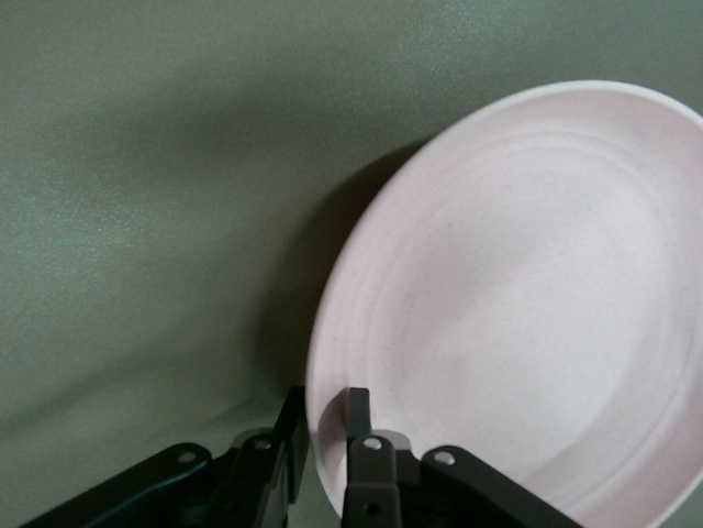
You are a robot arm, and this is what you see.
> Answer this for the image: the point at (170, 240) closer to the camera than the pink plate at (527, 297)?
yep
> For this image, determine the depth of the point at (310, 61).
14.2 centimeters or so.
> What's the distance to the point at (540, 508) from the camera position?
It's about 9.1 centimeters away.
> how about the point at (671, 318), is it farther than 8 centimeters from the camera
yep
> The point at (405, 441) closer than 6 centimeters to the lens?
nope
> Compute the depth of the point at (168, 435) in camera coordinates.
It's 15.5 centimeters away.
